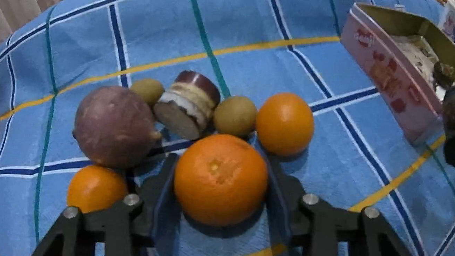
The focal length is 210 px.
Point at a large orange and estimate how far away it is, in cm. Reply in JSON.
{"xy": [220, 179], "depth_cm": 8.6}
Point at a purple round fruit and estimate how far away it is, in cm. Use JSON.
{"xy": [114, 126], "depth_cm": 9.4}
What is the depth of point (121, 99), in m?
0.102
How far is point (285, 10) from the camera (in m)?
0.196
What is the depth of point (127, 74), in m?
0.168
